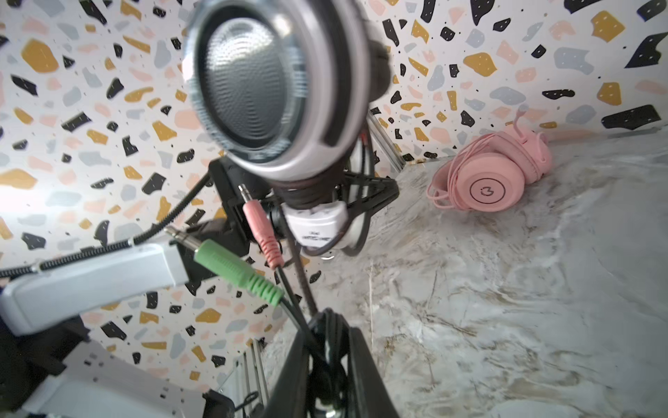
From pixel (79, 23), how far is pixel (442, 120)? Give it in mm. ~891mm
Depth-wise, pixel (77, 391) or pixel (442, 120): which comes first? pixel (77, 391)
How far does the camera sit from pixel (101, 144)? Give it in mm. ~559mm
If I'm looking through this camera, how far away is pixel (202, 347)? Give it in mm. ~655mm
Which object has the greater depth, pixel (551, 280) or pixel (79, 23)? pixel (79, 23)
Please give distance of pixel (202, 347) from pixel (101, 144). Give it in mm. ~551mm
Are the camera and pixel (366, 111) separated by more than 70mm? Reply YES or NO. YES
